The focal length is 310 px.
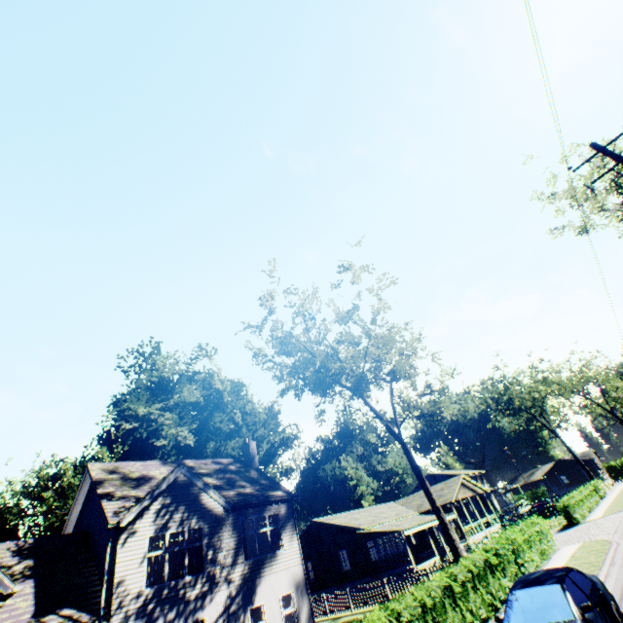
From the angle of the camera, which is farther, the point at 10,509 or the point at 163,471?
the point at 10,509

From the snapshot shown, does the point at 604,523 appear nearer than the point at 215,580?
No

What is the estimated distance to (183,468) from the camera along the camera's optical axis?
16.8 m

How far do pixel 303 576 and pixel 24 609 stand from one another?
12.8 m

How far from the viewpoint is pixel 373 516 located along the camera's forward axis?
3306 cm

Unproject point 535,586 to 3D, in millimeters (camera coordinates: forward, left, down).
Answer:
(7621, -5490, 6728)

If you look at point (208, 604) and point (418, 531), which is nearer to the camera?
point (208, 604)

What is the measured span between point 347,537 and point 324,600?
646 cm

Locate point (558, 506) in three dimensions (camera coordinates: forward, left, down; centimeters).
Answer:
(2720, -2155, 1704)

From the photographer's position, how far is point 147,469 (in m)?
19.8

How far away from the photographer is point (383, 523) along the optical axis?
98.7 ft

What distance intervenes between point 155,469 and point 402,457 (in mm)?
58198

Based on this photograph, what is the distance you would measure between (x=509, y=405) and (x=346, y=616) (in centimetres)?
4585

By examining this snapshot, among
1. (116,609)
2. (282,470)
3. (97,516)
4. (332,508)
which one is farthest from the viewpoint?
(332,508)

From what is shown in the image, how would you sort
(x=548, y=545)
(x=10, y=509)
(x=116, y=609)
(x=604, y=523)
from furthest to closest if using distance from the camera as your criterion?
(x=10, y=509) → (x=604, y=523) → (x=548, y=545) → (x=116, y=609)

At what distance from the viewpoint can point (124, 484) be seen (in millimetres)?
17266

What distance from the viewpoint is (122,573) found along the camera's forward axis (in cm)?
1311

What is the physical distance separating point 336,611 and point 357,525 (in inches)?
279

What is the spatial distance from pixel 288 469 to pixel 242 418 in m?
13.5

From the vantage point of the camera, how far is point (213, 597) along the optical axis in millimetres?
14703

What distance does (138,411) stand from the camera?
1583 inches

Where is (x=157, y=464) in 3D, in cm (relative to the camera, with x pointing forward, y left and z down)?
(2081, 1031, 1024)

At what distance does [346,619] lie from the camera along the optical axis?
2033 cm
